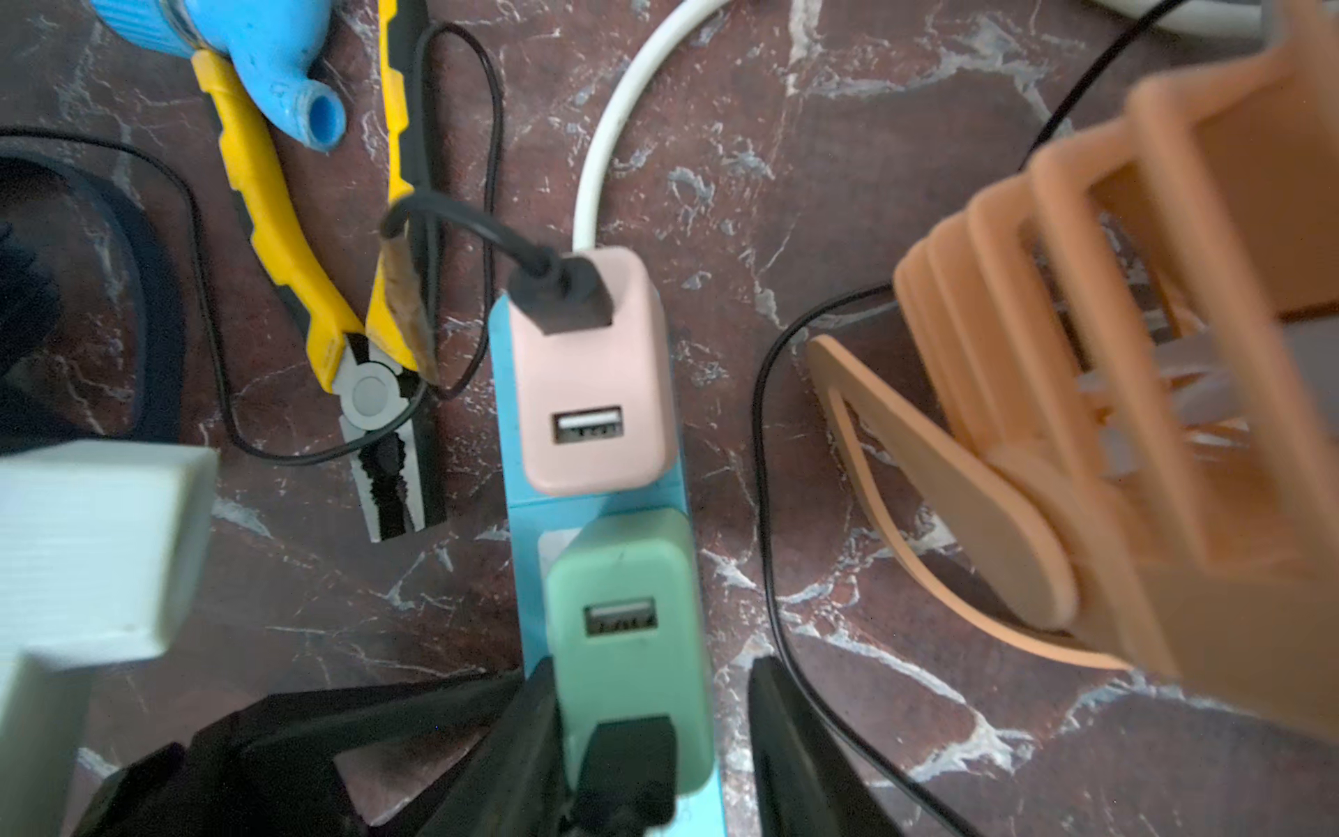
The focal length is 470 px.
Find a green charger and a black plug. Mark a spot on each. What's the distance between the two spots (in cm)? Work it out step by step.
Green charger: pixel (621, 582), depth: about 8.4 cm
Black plug: pixel (565, 300), depth: about 7.5 cm
Difference in the image plane: about 4.6 cm
Depth difference = 8.4 - 7.5 = 0.9 cm
Distance = sqrt(difference in the image plane^2 + depth difference^2) = sqrt(4.6^2 + 0.9^2) = 4.7 cm
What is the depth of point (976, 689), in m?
0.144
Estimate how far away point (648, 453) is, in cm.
8.5
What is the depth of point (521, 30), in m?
0.167
